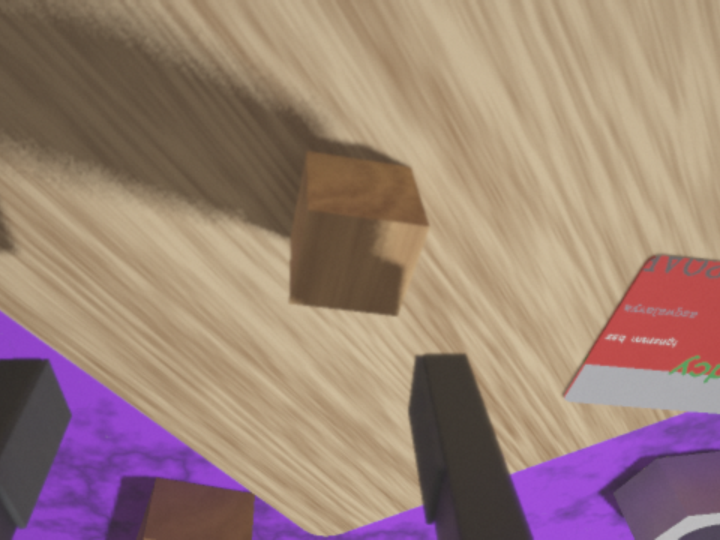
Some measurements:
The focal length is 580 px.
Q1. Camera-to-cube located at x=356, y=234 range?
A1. 4.1 in

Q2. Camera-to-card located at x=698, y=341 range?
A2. 6.4 in

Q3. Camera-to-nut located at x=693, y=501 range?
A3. 7.4 in

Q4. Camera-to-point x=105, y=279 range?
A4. 5.3 in

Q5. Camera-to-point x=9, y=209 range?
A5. 4.7 in

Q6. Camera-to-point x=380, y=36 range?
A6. 4.2 in

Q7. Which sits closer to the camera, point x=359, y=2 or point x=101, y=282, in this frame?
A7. Point x=359, y=2

